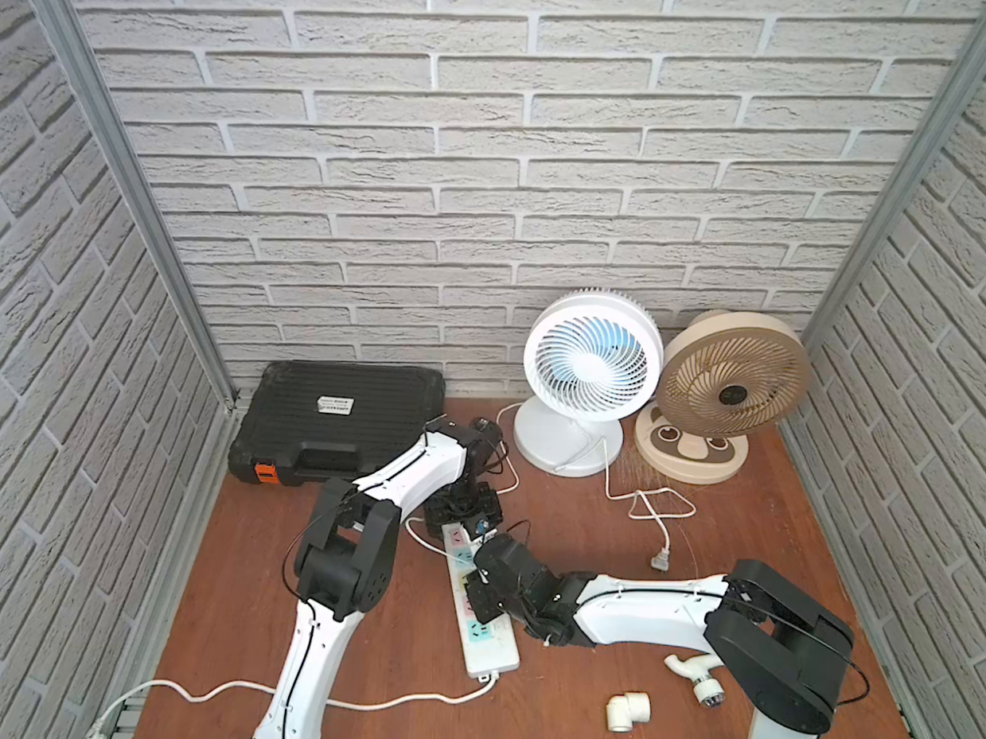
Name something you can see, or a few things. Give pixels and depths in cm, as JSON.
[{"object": "white desk fan", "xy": [594, 357], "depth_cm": 90.4}, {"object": "beige bear desk fan", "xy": [728, 377], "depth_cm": 91.8}, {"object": "white pvc elbow fitting", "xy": [624, 710], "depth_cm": 80.9}, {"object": "black plastic tool case", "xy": [304, 423], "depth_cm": 109.9}]
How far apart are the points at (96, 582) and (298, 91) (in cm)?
76.6
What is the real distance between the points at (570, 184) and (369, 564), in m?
0.679
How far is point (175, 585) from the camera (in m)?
0.978
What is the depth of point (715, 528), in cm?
103.1
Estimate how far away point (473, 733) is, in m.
0.815
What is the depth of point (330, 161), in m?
0.890
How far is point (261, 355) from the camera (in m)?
1.183
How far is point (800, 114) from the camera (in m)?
0.837
